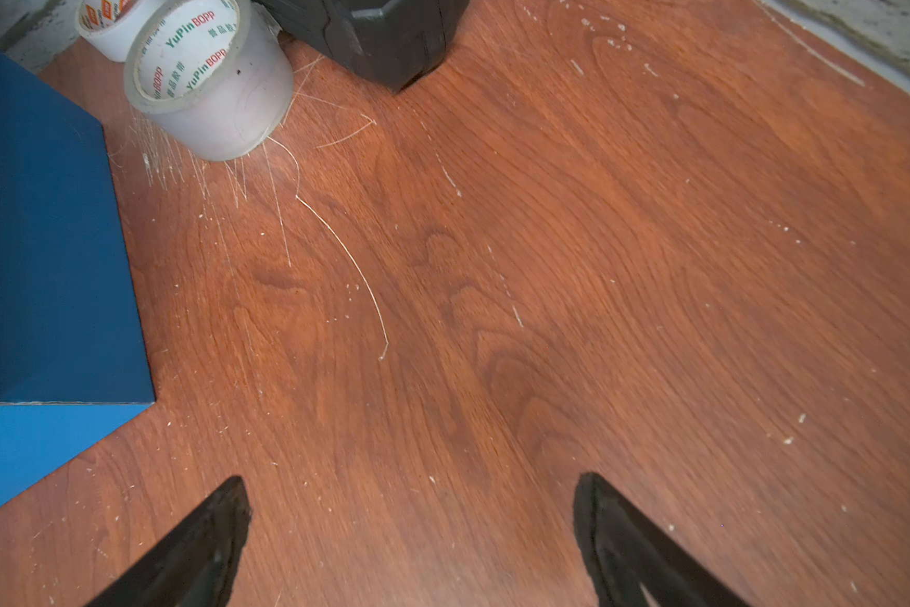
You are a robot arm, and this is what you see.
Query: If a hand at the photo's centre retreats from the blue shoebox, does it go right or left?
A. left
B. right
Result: B
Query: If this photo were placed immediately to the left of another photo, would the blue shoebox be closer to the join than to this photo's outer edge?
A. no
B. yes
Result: A
